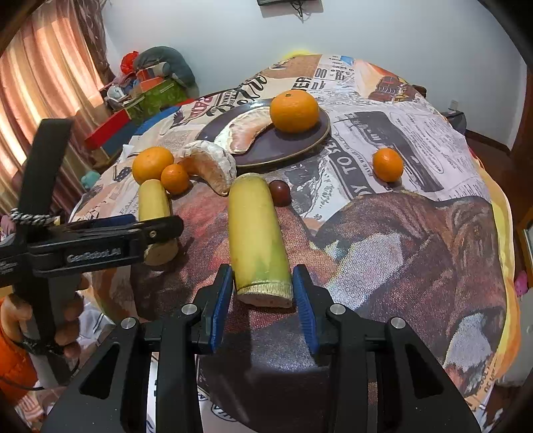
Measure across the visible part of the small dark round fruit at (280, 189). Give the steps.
Physical size ~ 2.5 cm
Edge pixels: (277, 179), (285, 206)
Apparent size = sqrt((285 - 277)**2 + (206 - 179)**2) = 28 px
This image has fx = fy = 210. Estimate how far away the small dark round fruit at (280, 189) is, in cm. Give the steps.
Depth = focal length * physical size / apparent size = 210 * 2.5 / 28 = 18.8 cm
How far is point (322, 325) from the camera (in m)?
0.07
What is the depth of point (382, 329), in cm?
6.4
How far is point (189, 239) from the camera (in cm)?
18.1
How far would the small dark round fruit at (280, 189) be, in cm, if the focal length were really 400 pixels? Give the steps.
Depth = focal length * physical size / apparent size = 400 * 2.5 / 28 = 35.7 cm
